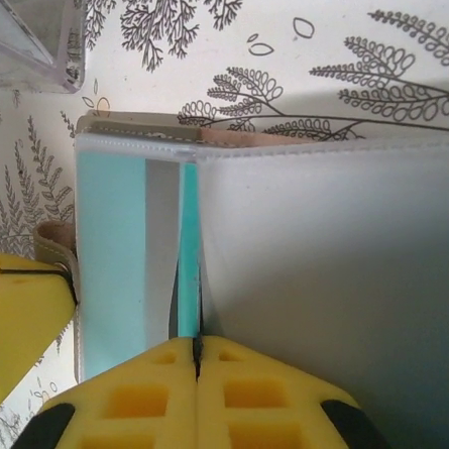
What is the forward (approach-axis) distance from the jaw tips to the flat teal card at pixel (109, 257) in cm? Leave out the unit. 3.0
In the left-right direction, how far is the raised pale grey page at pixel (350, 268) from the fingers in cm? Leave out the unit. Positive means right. 2.7
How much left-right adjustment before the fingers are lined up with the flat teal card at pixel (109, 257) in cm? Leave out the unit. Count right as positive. -2.5
